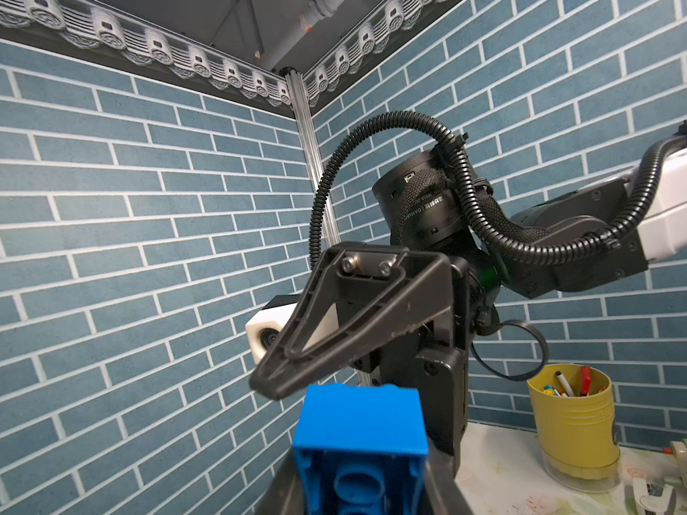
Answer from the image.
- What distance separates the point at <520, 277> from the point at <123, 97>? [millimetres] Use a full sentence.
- A straight line from the point at <520, 277> to the point at <123, 97> would be 684 mm long.
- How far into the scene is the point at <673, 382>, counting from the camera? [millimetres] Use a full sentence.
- The point at <673, 382> is at a depth of 453 mm.
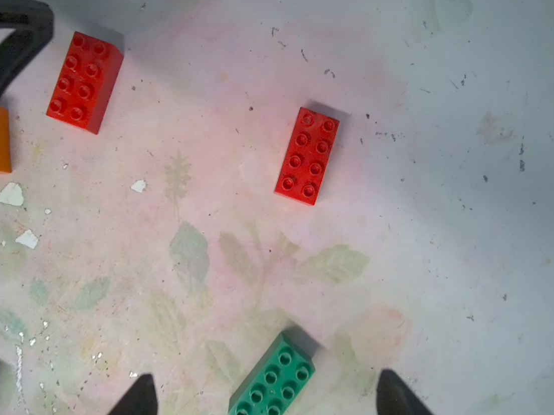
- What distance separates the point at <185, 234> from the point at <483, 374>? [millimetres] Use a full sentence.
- A straight line from the point at <185, 234> to the point at <483, 374> would be 261 mm long.
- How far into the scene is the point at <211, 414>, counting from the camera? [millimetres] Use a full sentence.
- The point at <211, 414> is at a depth of 269 mm.
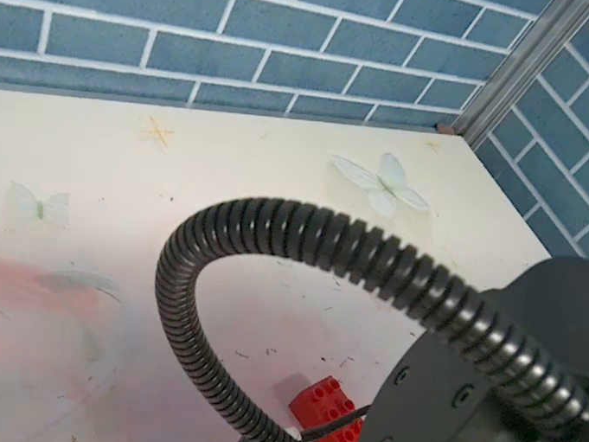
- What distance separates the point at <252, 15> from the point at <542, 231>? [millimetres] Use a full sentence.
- A straight line from the point at <252, 15> to the point at <542, 231> would be 448 mm long.
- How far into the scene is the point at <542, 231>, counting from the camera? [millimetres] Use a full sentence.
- The point at <542, 231> is at a depth of 776 mm.
